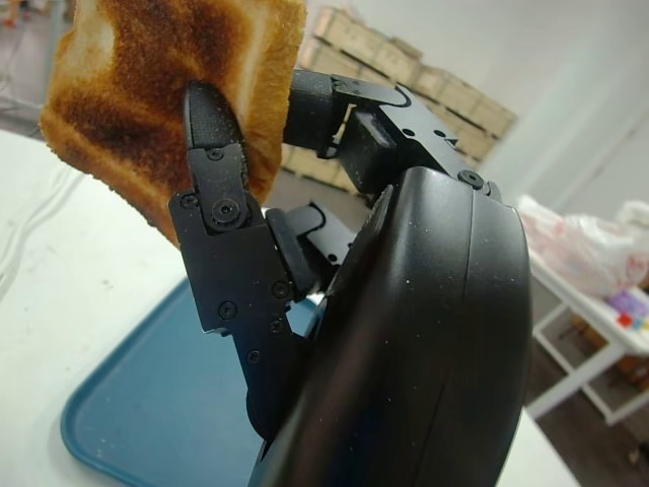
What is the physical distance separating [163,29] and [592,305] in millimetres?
1501

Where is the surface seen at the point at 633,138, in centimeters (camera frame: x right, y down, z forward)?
(377.0, -119.6, 350.5)

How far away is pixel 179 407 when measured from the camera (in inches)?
8.97

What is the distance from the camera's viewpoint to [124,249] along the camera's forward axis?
1.080ft

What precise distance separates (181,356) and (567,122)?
467.8cm

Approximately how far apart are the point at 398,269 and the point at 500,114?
4204 mm

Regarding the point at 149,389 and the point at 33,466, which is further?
the point at 149,389

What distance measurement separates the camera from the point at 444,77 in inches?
127.03

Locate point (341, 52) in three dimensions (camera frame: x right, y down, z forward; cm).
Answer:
(25.4, -185.5, 302.5)

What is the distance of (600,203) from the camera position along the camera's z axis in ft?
12.03

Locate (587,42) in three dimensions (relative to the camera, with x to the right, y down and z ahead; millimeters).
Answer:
(2862, -2074, 3103)

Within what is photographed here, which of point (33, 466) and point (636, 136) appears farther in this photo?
point (636, 136)

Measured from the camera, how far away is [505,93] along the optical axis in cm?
334.9

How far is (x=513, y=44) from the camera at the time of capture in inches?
122.89

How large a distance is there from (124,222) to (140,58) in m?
0.32

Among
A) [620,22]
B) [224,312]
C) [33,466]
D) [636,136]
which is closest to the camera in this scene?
[224,312]

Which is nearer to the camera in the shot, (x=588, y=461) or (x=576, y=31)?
(x=588, y=461)

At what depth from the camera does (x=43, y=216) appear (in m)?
0.31

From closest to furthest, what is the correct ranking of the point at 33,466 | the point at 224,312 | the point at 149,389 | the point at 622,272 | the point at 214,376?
1. the point at 224,312
2. the point at 33,466
3. the point at 149,389
4. the point at 214,376
5. the point at 622,272

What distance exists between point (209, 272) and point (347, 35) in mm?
3540

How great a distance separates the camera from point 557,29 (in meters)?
3.05

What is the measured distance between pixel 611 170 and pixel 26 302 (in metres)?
5.21

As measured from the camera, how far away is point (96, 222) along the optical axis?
1.119 feet
